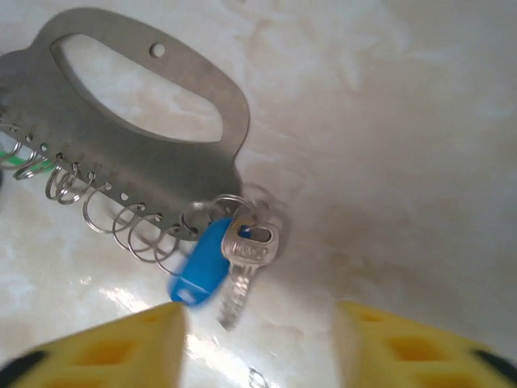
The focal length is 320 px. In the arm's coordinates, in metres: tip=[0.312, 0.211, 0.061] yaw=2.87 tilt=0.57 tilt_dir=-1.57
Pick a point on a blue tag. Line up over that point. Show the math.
Blue tag: at (204, 260)
Spot straight below the gripper: (279, 284)
Gap right in the picture ≈ -0.031 m
Gap up in the picture ≈ 0.012 m
Picture right, in the arm's axes = (cos(yaw), sin(yaw)) = (cos(2.87), sin(2.87)) = (-0.963, 0.268)
Picture up, in the arm's axes = (-sin(yaw), cos(yaw)) = (-0.268, -0.963)
Move = gap right × picture right + gap up × picture up = -0.031 × (-0.963, 0.268) + 0.012 × (-0.268, -0.963) = (0.027, -0.020) m
New position = tip + move = (0.312, 0.211) + (0.027, -0.020) = (0.339, 0.191) m
Distance to move = √(0.027² + (-0.020)²) = 0.034 m
Lined up to begin with (within 0.02 m)? 0.034 ≥ 0.02, so no
